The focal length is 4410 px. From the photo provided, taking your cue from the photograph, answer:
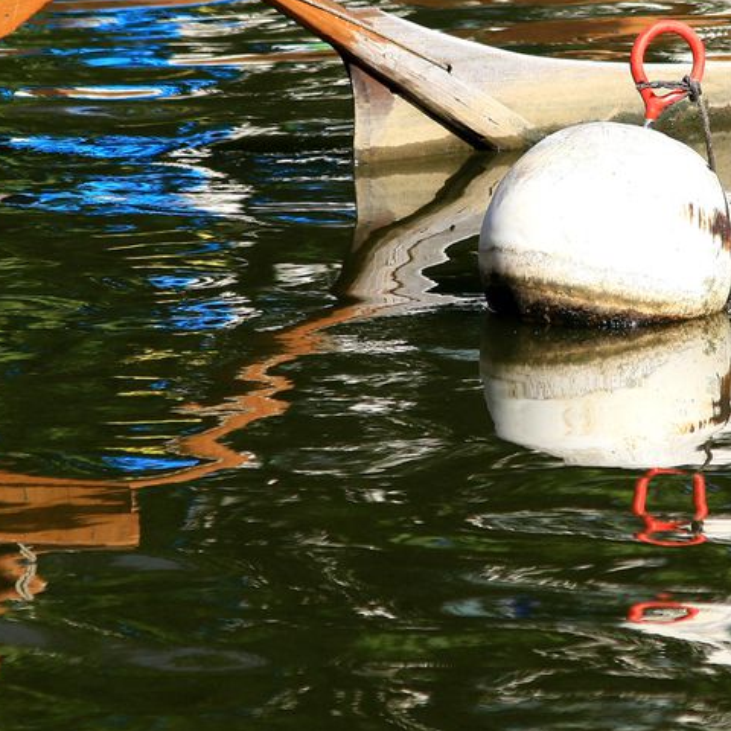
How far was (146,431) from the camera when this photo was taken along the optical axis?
1091 centimetres

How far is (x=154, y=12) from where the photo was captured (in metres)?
22.5

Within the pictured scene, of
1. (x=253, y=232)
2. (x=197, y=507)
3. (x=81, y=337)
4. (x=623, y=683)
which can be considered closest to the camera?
(x=623, y=683)

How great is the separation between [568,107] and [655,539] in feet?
27.4

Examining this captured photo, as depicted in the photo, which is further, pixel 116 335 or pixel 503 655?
pixel 116 335

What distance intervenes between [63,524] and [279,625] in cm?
116

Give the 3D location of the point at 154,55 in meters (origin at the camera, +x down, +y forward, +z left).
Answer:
(-1.46, 20.78, 0.99)

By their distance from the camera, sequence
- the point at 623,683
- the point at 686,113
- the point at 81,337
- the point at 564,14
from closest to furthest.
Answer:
the point at 623,683 → the point at 81,337 → the point at 686,113 → the point at 564,14

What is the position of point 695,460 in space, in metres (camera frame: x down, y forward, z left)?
(0.22, 10.41, -0.78)

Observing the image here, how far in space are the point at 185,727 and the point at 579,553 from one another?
5.60 feet

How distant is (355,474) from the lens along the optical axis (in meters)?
10.3

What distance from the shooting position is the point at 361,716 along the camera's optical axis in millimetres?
7846

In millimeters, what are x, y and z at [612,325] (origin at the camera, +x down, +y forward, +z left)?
(-114, 12484, -700)

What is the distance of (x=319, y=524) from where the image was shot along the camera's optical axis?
31.8 feet

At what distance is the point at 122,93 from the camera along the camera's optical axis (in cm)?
1927

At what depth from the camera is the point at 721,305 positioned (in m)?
12.6

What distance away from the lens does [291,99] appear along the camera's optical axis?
1920 cm

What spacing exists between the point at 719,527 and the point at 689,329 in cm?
293

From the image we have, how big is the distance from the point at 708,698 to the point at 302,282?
19.5 ft

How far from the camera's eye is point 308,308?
1320 centimetres

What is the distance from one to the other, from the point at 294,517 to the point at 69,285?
3.88 m

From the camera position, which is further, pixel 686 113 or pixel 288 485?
pixel 686 113
